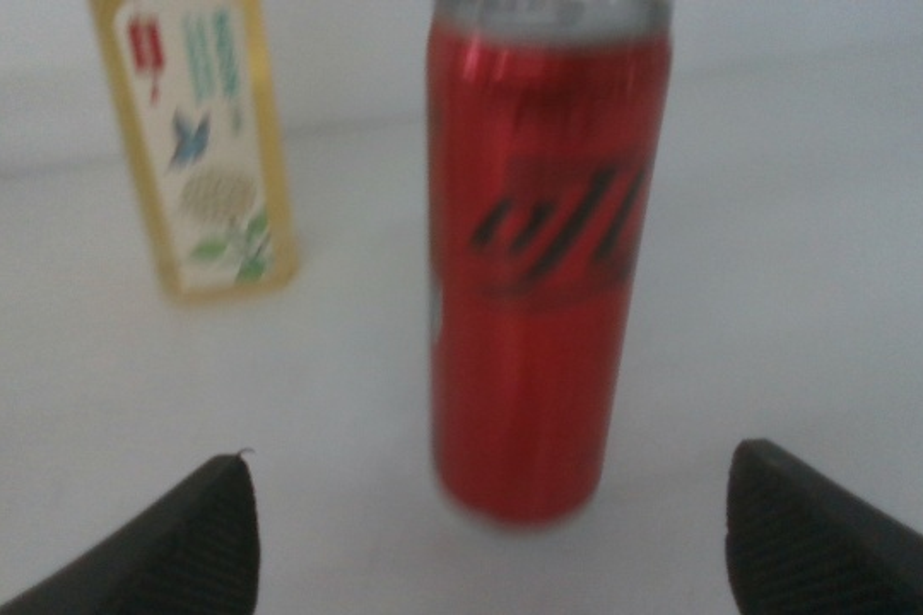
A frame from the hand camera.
fingertips—the red can at x=547, y=257 distance? Measure in centimeters. Answer: From the fingertips, the distance to the red can at x=547, y=257 comes to 7.5cm.
How would the gripper need to translate, in its own coordinates, for its tips to touch the tea bottle at x=209, y=146? Measure in centimeters. Answer: Using the gripper's own axes, the move from the fingertips to the tea bottle at x=209, y=146 is 10.2cm to the left, 2.3cm up and 20.1cm forward.
